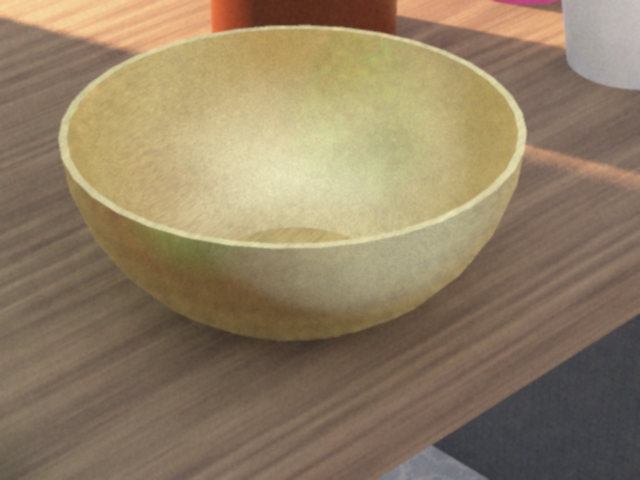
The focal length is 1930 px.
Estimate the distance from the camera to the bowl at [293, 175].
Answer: 31.4 inches
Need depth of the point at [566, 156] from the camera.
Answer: 33.2 inches
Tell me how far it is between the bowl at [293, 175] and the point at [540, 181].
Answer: 4.2 inches
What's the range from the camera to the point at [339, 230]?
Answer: 30.8 inches
